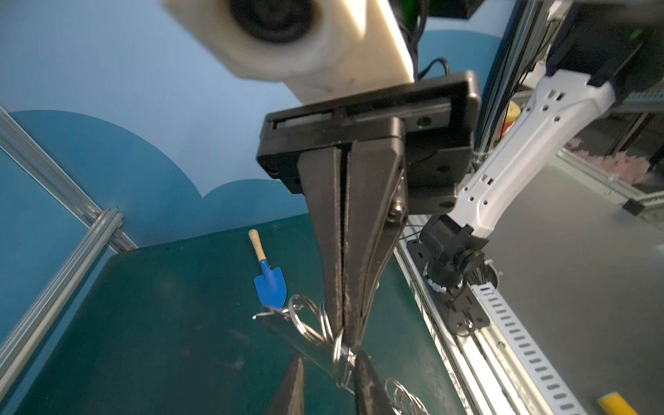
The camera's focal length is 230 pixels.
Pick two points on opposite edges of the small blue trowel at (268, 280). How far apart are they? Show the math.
Physical size ≈ 19.5 cm
Edge pixels: (254, 229), (277, 309)
Apparent size = √((277 - 254)² + (309 - 229)²) = 83 px
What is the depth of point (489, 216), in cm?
32.8
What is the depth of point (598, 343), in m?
0.36
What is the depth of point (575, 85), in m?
0.27
